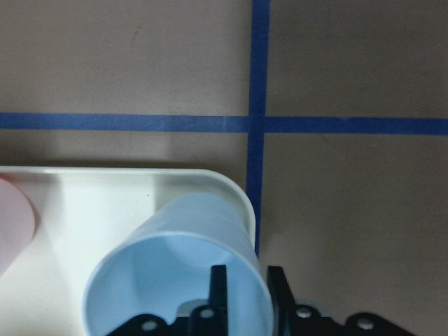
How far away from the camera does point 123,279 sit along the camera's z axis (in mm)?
154

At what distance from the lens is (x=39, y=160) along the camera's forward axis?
7.93 inches

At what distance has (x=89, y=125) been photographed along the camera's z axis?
0.642ft

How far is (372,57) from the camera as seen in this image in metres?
0.186

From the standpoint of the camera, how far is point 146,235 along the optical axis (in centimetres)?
12.7

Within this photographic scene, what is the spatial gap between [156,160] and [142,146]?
0.011 m

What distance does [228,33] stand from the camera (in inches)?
7.20

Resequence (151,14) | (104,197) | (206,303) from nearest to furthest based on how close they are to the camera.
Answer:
(206,303)
(151,14)
(104,197)

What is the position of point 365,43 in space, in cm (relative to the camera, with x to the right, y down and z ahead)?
(7.9, -7.1, 18.4)

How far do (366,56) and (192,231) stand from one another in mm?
141

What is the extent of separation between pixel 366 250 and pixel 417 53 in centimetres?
12.5

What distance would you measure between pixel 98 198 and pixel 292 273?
0.137m

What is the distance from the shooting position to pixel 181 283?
0.617 feet

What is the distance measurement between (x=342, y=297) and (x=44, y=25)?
0.827 ft

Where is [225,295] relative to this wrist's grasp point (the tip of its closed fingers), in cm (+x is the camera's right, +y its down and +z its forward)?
(-1.2, -0.8, -3.2)

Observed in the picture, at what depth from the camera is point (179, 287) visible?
0.184m

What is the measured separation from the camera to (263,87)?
0.624ft

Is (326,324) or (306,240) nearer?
(326,324)

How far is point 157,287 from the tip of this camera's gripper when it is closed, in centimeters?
5.2

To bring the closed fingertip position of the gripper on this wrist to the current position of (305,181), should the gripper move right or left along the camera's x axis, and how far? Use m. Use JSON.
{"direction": "right", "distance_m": 0.037}

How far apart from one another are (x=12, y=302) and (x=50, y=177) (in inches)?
3.87

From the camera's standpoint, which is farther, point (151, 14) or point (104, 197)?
point (104, 197)

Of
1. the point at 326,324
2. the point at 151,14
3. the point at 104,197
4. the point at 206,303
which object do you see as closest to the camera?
the point at 326,324

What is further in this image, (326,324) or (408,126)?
(408,126)

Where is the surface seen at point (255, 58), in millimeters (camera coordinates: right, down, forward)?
(17, -64, 186)

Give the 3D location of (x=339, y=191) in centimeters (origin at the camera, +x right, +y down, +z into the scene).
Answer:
(7.2, 1.4, 20.5)

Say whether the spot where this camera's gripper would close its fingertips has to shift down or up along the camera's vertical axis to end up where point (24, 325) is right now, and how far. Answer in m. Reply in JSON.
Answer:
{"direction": "down", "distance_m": 0.053}
